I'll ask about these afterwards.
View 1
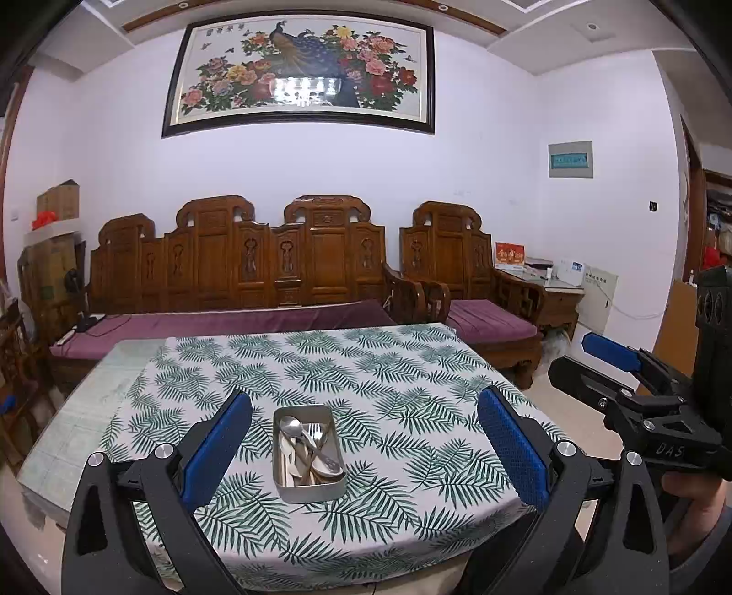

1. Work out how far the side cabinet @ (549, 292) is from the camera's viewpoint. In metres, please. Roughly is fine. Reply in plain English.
The side cabinet @ (549, 292) lies at roughly 1.5 m from the camera.
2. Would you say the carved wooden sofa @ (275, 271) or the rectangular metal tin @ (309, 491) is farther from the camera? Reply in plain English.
In this photo, of the carved wooden sofa @ (275, 271) and the rectangular metal tin @ (309, 491), the more distant one is the carved wooden sofa.
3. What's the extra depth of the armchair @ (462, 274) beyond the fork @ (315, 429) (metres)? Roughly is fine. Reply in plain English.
The armchair @ (462, 274) sits deeper in the scene than the fork @ (315, 429), by 1.3 m.
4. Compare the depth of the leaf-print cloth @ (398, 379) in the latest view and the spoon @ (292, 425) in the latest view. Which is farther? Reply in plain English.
Looking at the leaf-print cloth @ (398, 379) in the latest view and the spoon @ (292, 425) in the latest view, the one further back is the leaf-print cloth.
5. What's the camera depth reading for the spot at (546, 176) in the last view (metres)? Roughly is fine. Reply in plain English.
Looking through the camera, the spot at (546, 176) in the last view is about 1.8 m away.
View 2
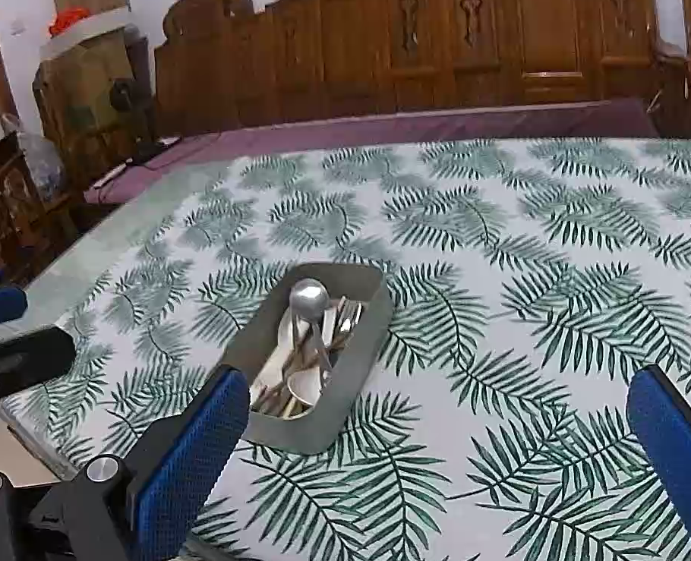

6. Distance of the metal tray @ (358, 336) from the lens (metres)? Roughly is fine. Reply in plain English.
The camera sees the metal tray @ (358, 336) at a depth of 0.4 m.
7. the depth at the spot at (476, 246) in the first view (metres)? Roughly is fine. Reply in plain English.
The depth of the spot at (476, 246) in the first view is 1.8 m.
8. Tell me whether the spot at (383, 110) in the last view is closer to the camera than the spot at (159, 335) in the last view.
No
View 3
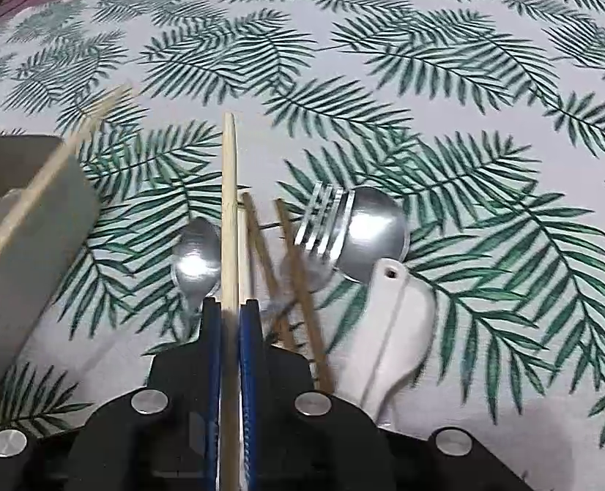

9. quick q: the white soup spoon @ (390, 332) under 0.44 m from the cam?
Yes
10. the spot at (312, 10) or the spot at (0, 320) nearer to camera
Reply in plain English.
Out of the spot at (312, 10) and the spot at (0, 320), closest to the camera is the spot at (0, 320).
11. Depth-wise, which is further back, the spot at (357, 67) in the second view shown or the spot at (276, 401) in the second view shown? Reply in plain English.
Of the two, the spot at (357, 67) in the second view shown and the spot at (276, 401) in the second view shown, the farther is the spot at (357, 67) in the second view shown.
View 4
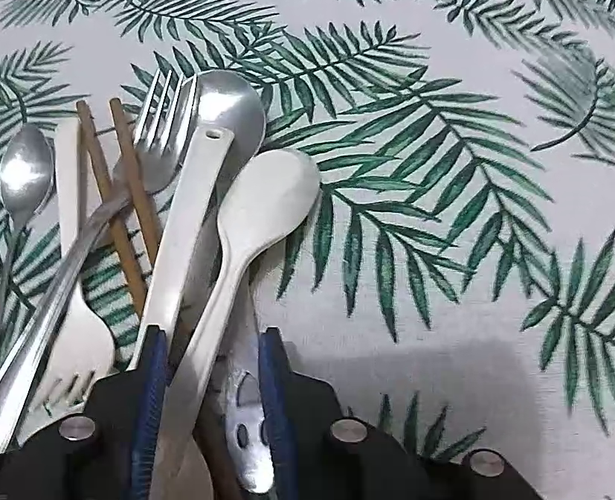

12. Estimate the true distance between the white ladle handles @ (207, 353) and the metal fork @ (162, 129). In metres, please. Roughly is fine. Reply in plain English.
distance from the white ladle handles @ (207, 353) to the metal fork @ (162, 129) is roughly 0.1 m
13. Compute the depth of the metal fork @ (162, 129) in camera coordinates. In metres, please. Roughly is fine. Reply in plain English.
Relative to the camera, the metal fork @ (162, 129) sits at a depth of 0.2 m.
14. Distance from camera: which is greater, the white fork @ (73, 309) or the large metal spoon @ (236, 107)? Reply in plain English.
Depth comparison of the white fork @ (73, 309) and the large metal spoon @ (236, 107): the farther is the large metal spoon.
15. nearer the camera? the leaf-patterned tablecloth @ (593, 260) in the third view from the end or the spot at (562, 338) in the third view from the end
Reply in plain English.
In the depth comparison of the leaf-patterned tablecloth @ (593, 260) in the third view from the end and the spot at (562, 338) in the third view from the end, the closer one is the spot at (562, 338) in the third view from the end.
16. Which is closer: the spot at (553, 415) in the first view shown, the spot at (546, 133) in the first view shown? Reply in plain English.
For the spot at (553, 415) in the first view shown versus the spot at (546, 133) in the first view shown, closer to the camera is the spot at (553, 415) in the first view shown.
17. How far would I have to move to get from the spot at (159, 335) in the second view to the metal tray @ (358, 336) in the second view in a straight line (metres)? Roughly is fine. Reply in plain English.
Measured point to point, the spot at (159, 335) in the second view and the metal tray @ (358, 336) in the second view are 0.3 m apart.
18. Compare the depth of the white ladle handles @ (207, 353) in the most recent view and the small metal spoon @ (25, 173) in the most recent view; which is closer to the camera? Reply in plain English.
Comparing the white ladle handles @ (207, 353) in the most recent view with the small metal spoon @ (25, 173) in the most recent view, the nearer to the camera is the white ladle handles.
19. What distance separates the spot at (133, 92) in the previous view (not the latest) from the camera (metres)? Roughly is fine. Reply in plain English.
By my estimate, the spot at (133, 92) in the previous view (not the latest) is 0.4 m from the camera.
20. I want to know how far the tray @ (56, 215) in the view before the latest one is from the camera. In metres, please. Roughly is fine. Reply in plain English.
The estimated depth of the tray @ (56, 215) in the view before the latest one from the camera is 0.2 m.
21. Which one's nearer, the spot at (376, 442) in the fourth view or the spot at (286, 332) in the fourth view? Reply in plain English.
Of the two, the spot at (376, 442) in the fourth view and the spot at (286, 332) in the fourth view, the one nearest the camera is the spot at (376, 442) in the fourth view.
